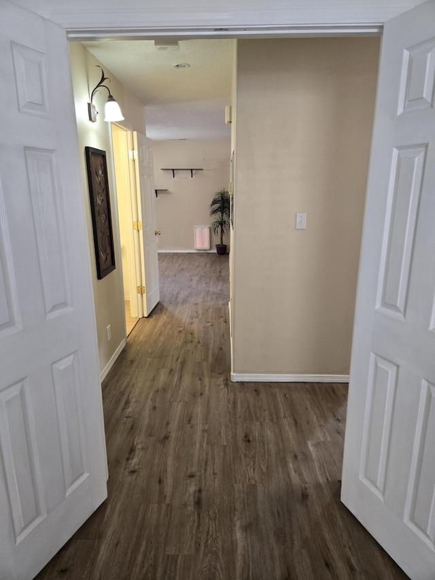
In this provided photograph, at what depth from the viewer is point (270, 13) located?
1346 mm

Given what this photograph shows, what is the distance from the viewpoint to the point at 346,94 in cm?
250

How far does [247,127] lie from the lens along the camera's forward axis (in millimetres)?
2561

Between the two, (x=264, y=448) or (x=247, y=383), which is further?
(x=247, y=383)

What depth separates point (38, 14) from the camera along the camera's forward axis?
4.29 ft

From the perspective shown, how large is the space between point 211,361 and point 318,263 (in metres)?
1.31

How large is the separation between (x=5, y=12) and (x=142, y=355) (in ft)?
9.12

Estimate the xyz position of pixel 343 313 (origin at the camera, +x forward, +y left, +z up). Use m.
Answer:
(2.87, -0.95, -0.17)

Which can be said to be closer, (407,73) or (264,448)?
(407,73)

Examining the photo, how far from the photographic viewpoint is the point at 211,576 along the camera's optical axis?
1.49 metres

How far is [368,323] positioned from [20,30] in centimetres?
161

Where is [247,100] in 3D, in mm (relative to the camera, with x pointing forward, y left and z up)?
(2514, -196, 1256)

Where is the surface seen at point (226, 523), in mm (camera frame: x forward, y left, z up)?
(1734, -42, -1065)

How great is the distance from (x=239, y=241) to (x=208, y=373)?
115 cm

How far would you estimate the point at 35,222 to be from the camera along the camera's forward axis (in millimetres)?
1324

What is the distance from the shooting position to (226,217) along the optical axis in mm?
8695

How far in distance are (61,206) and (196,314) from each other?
3330mm

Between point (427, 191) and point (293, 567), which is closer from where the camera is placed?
point (427, 191)

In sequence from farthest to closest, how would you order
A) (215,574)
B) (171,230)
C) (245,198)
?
1. (171,230)
2. (245,198)
3. (215,574)

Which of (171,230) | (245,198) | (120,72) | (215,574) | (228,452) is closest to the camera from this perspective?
(215,574)

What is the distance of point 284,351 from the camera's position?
295 cm

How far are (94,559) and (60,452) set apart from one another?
47 centimetres

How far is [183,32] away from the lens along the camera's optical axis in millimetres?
1390
